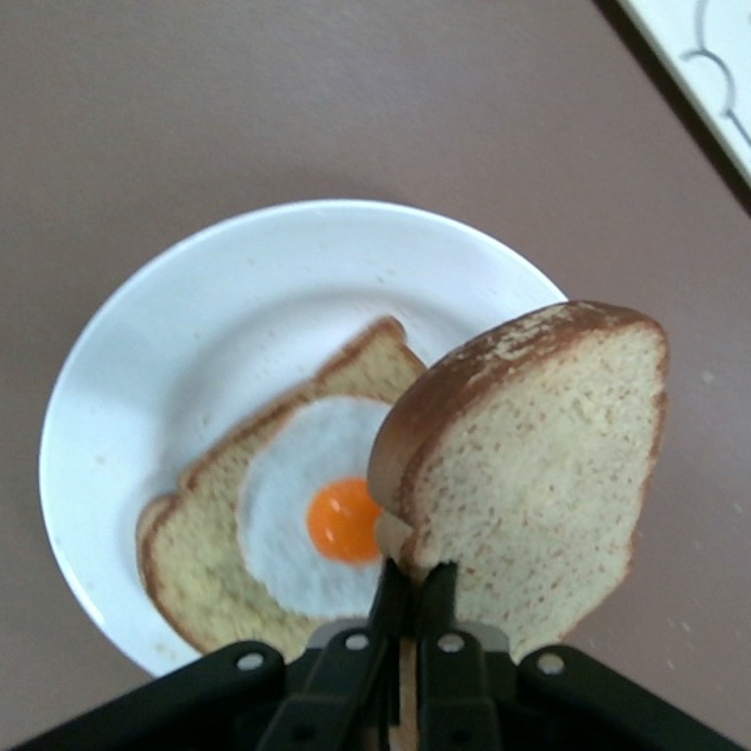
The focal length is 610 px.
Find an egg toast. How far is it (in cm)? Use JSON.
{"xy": [512, 462], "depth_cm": 15.4}
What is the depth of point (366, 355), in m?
0.242
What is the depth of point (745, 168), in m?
0.263
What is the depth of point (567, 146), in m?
0.251
